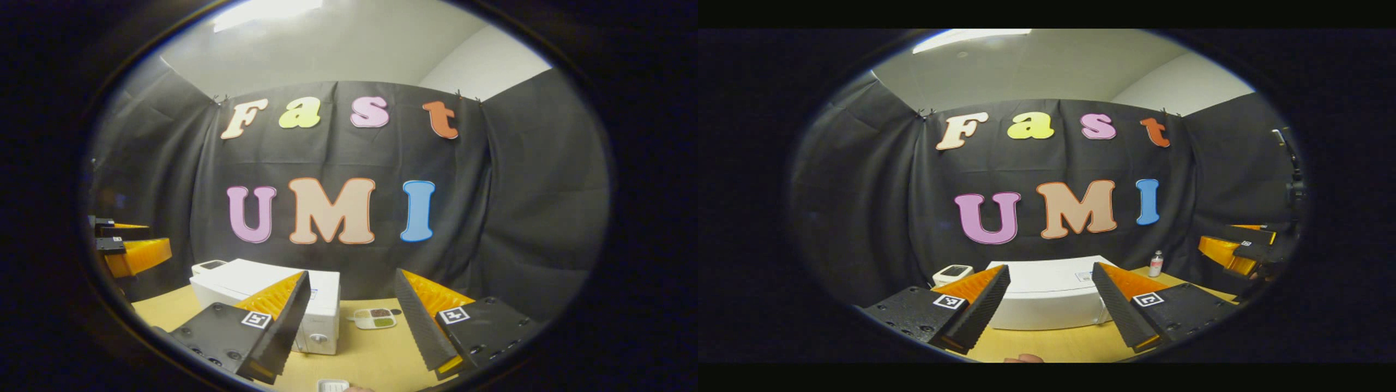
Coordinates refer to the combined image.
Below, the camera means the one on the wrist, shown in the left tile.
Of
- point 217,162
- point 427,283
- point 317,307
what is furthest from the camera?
point 217,162

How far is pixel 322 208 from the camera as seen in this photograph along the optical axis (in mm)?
739

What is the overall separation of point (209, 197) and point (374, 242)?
2.879 ft

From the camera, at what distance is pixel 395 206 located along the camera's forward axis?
74.5 cm

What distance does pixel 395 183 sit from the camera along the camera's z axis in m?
0.745

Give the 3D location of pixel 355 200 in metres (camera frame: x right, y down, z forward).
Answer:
(0.020, 0.004, 0.742)

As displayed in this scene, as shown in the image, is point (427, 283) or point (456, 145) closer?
point (427, 283)

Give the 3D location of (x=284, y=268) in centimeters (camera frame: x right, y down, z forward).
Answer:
(-24.0, 28.4, 56.5)

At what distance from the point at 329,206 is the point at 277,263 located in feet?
1.325

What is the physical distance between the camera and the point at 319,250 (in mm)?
735

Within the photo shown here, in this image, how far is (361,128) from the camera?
2.483 feet

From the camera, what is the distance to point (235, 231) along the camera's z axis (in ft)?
2.327

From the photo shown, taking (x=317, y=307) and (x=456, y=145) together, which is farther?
(x=456, y=145)

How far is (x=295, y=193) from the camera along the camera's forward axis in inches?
29.06

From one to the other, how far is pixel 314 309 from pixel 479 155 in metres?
1.008

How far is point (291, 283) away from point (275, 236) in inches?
26.90

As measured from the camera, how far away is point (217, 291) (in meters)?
0.286
